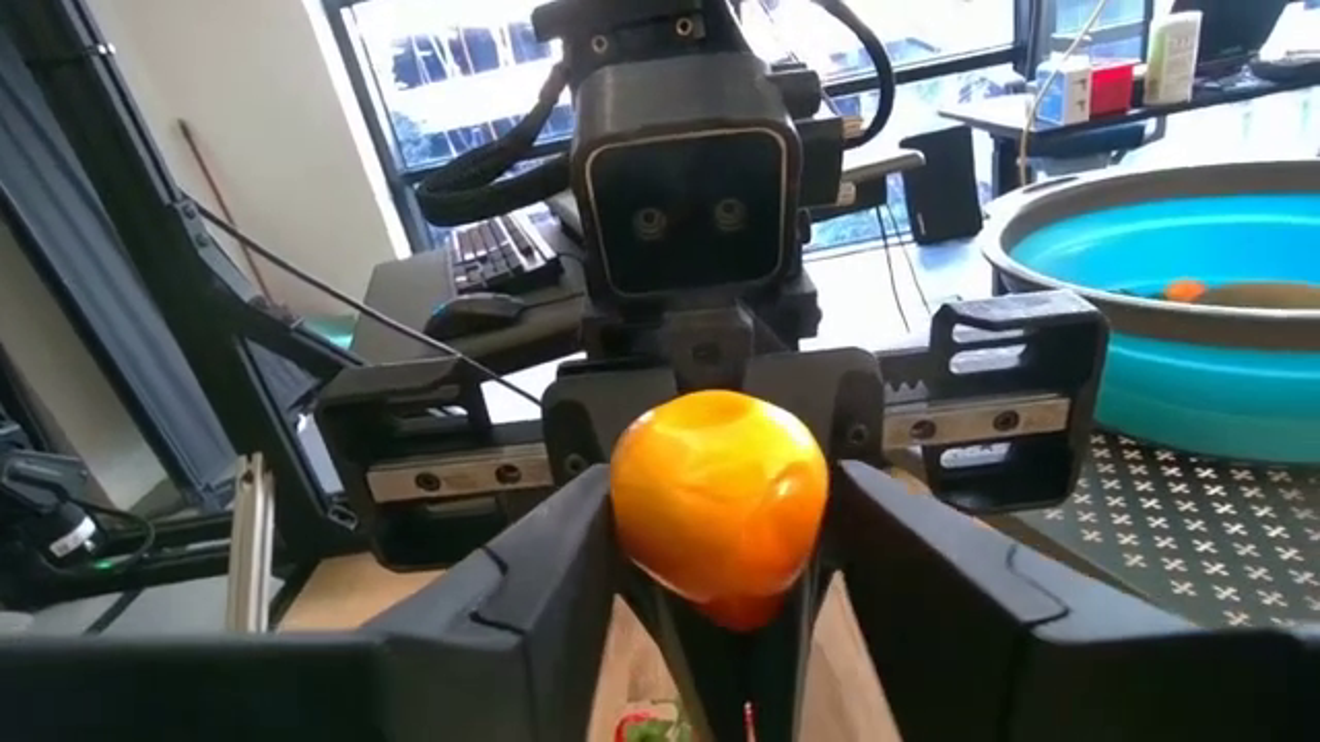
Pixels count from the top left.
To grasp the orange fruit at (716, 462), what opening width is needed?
0.03 m.

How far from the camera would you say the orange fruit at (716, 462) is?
0.09 m.

